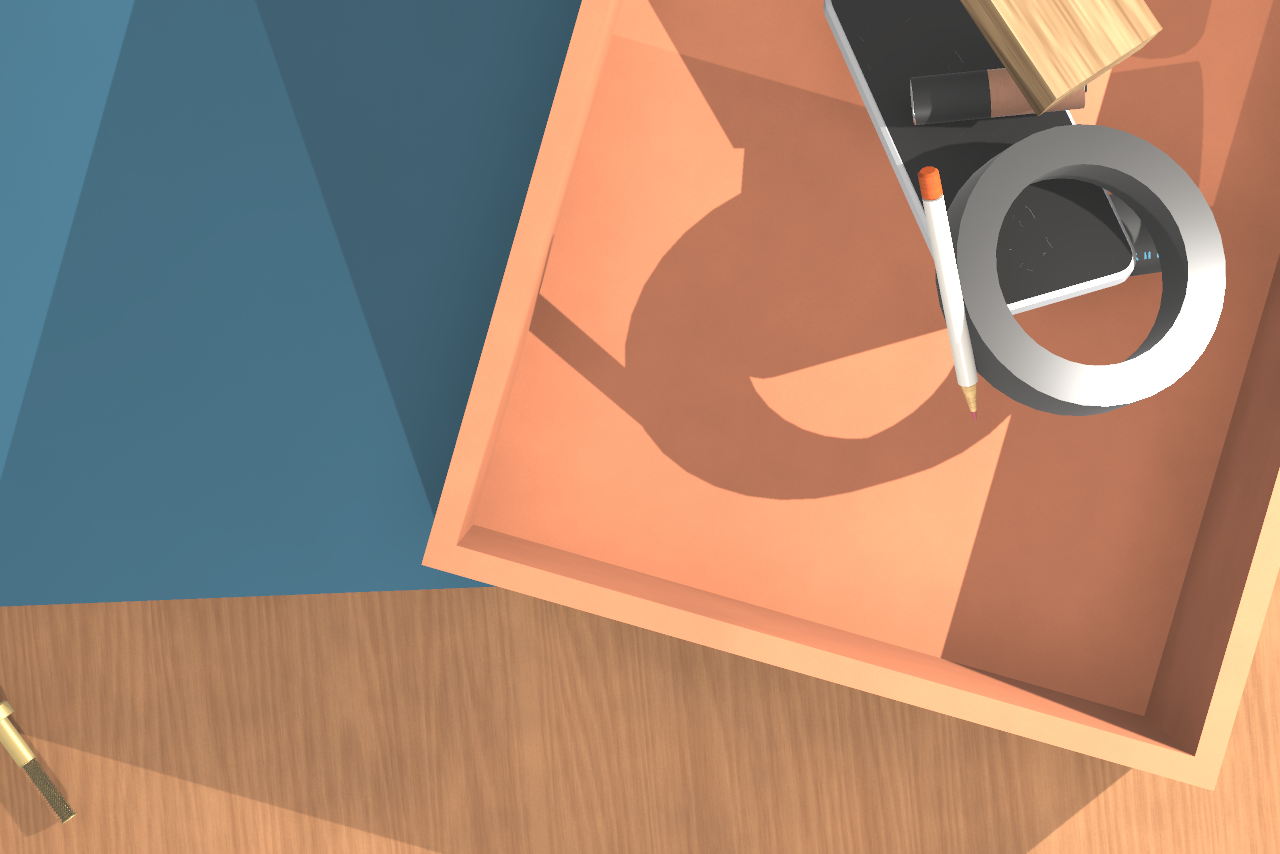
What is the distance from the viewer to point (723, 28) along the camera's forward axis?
126.3 centimetres

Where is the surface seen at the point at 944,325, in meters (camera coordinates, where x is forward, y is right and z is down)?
(1.267, 0.122, -0.041)

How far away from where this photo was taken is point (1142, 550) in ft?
4.165

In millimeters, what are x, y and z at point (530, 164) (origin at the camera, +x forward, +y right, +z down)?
(1268, -44, -105)

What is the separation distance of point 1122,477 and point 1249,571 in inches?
4.87

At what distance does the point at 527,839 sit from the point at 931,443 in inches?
8.96

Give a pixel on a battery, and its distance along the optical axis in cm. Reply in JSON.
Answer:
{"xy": [975, 97], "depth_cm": 120.0}

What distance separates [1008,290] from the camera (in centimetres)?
119.0

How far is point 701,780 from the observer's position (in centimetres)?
127.7

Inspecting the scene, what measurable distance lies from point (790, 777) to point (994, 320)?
0.225m

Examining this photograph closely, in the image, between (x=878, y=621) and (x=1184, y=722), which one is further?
(x=878, y=621)

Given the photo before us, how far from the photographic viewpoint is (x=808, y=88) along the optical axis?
4.145 ft

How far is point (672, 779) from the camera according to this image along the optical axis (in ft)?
4.189

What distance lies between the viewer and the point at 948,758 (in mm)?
1276

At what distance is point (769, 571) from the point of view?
1270mm

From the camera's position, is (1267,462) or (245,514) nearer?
(1267,462)

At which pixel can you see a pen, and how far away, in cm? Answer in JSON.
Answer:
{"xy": [949, 283], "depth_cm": 115.1}

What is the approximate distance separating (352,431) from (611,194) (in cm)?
14.1

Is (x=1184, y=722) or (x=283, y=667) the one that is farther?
(x=283, y=667)
